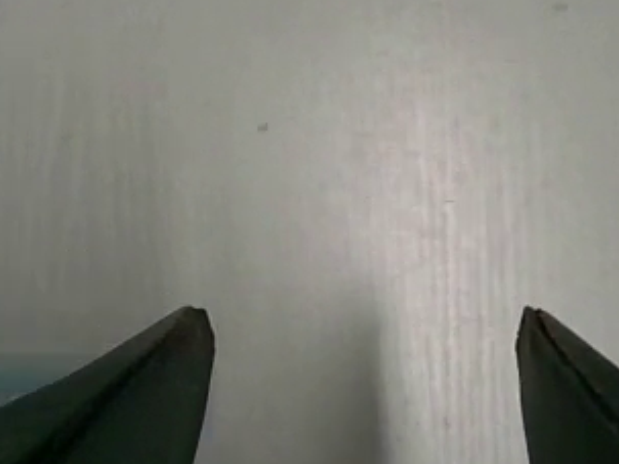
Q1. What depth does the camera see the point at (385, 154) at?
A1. about 23.3 centimetres

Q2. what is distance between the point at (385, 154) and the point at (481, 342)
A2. about 6.1 centimetres

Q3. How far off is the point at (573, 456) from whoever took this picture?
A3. about 10.3 centimetres

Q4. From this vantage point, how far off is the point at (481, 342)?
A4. about 22.9 centimetres

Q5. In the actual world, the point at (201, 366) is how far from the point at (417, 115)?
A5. about 11.7 centimetres

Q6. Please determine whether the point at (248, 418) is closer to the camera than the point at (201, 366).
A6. no

